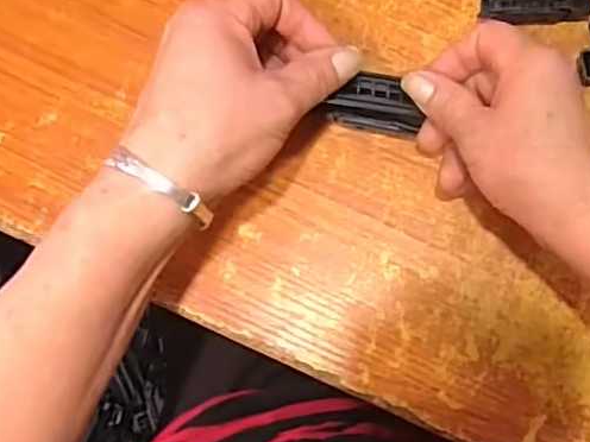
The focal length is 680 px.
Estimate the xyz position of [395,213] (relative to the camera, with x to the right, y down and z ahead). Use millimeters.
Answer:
(57, -4, 375)

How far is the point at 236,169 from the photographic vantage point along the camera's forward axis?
12.18 inches

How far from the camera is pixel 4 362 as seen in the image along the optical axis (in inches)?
11.17

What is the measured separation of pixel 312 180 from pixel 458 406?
0.147 meters

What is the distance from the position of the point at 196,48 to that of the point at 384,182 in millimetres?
130

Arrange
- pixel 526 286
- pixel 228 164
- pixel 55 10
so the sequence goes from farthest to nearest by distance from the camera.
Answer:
1. pixel 55 10
2. pixel 526 286
3. pixel 228 164

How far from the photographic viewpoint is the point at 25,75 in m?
0.405

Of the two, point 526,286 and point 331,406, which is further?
point 331,406

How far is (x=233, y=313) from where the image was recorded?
1.228 ft

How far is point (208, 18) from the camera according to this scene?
1.013ft

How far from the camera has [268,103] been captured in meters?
0.310

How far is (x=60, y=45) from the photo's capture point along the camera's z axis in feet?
1.341

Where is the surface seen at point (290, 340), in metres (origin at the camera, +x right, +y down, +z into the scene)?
(-0.001, 0.064, 0.369)

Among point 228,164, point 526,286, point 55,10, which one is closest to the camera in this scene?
point 228,164

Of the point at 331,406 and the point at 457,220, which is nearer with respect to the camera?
the point at 457,220

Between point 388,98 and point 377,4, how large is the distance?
7.5cm

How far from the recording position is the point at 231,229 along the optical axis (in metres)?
0.383

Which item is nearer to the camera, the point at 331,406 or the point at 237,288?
the point at 237,288

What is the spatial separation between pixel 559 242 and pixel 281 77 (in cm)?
14.6

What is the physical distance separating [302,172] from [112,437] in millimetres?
388

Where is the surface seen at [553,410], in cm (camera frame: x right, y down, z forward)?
(13.9, 10.2, 34.8)

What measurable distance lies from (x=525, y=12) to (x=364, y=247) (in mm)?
164

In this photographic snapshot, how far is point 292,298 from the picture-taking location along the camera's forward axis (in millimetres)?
372
